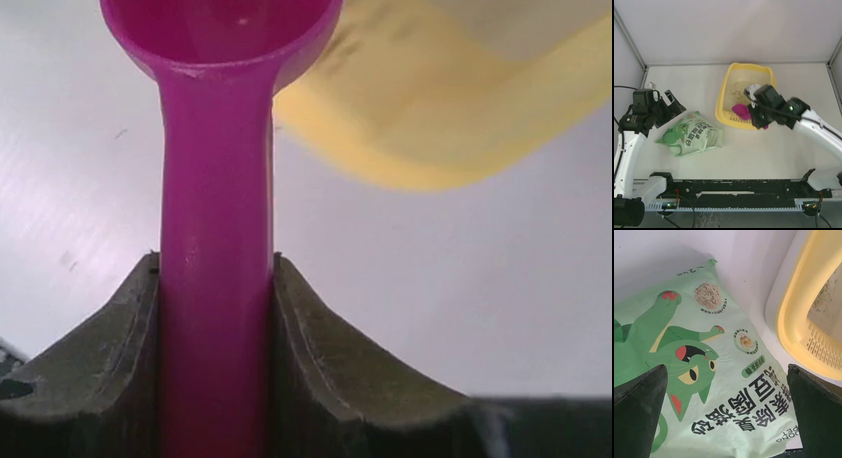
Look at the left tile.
Can you measure the spot at x=512, y=329 to the spot at x=223, y=416? [metres] Leave out the unit.
0.303
Estimate the depth separation of the spot at x=512, y=329 relative to the spot at x=76, y=359. [metres] Leave out the unit.
0.298
Depth check: which is nearer the camera, the spot at x=223, y=416 or the spot at x=323, y=256?
spot at x=223, y=416
Is it the spot at x=3, y=230 or the spot at x=176, y=119 that's closer to the camera?
spot at x=176, y=119
